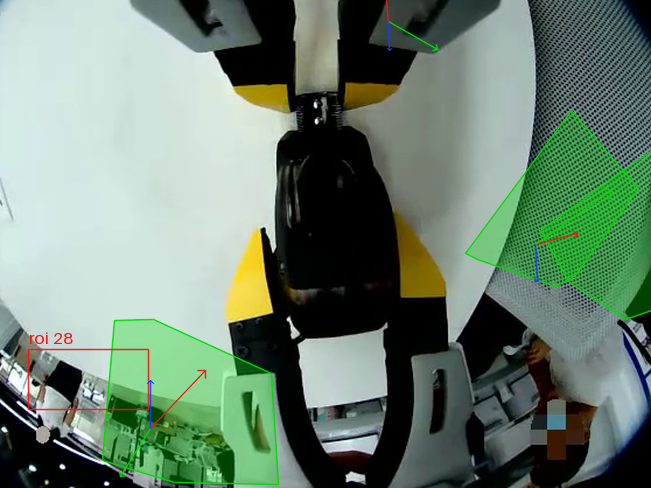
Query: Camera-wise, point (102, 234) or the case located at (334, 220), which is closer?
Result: The case located at (334, 220).
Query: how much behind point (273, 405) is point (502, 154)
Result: 7.0cm.
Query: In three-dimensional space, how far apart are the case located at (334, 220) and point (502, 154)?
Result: 16.1cm.
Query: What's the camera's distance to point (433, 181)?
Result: 15.4cm.
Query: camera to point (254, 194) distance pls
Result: 14.5cm.
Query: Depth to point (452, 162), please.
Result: 14.7cm.
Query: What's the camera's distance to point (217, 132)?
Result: 12.0cm.
